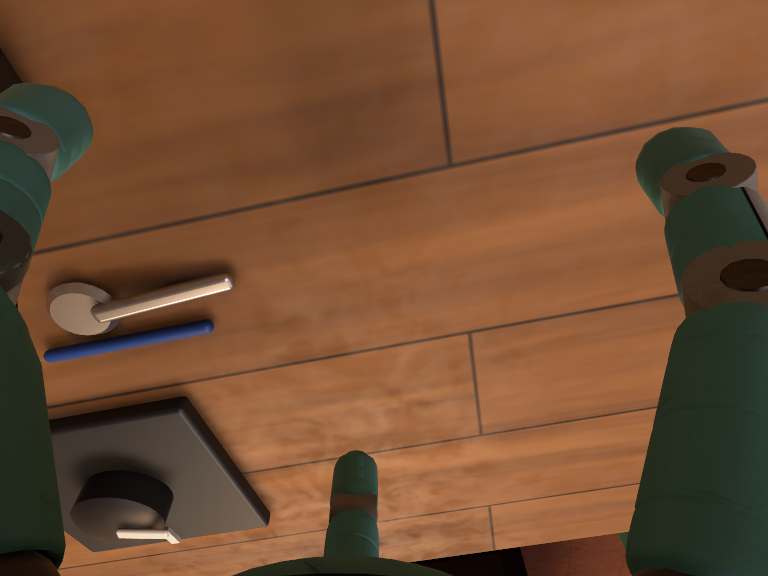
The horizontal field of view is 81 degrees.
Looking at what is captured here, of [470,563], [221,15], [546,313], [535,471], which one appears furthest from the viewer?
[470,563]

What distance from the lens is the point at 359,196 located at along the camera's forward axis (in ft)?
0.794

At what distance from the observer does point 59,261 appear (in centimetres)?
25.7

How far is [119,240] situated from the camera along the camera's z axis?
9.88 inches

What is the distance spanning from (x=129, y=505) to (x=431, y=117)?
0.352m

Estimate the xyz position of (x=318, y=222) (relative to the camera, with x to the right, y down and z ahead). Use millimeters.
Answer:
(-36, -36, 250)

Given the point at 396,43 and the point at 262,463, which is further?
the point at 262,463

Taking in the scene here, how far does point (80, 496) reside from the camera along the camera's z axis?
1.137 ft

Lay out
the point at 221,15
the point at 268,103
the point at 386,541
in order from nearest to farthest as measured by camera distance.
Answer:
the point at 221,15 → the point at 268,103 → the point at 386,541

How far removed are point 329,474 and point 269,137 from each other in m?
0.301

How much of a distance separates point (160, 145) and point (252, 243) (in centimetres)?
6.7

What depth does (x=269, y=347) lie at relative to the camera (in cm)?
30.5

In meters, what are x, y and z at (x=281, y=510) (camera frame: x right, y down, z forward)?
(-0.099, 0.215, 0.435)

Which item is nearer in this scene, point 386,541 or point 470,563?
point 386,541

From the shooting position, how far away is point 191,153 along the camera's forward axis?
8.81 inches

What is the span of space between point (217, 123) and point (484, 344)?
8.45 inches

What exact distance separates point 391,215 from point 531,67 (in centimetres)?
9.8

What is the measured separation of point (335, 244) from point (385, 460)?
8.76 inches

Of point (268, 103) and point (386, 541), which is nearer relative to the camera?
point (268, 103)

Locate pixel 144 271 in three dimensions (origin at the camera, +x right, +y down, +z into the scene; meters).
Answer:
(-0.141, -0.010, 0.264)

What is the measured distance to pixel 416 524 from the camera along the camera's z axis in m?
0.465

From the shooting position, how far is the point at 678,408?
0.072 m

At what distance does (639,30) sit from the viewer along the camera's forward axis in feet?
0.659
